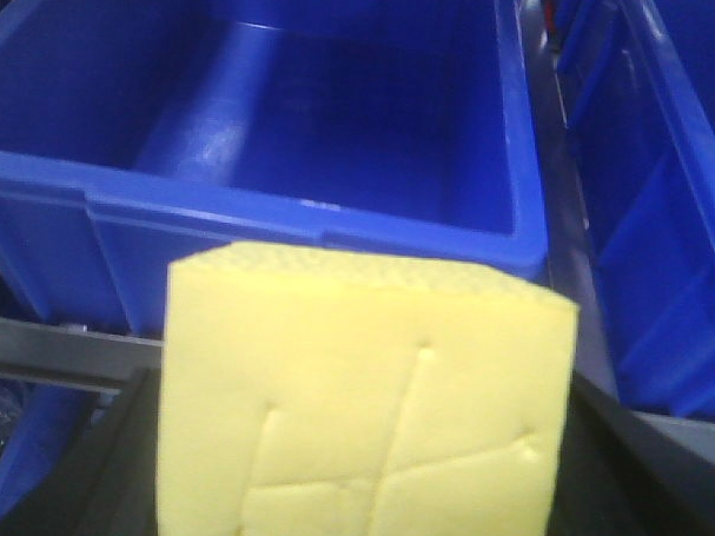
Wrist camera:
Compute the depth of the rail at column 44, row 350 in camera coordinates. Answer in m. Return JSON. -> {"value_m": 0.43}
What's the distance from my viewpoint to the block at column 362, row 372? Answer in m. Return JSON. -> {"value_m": 0.08}
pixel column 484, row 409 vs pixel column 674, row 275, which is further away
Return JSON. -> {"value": "pixel column 674, row 275"}
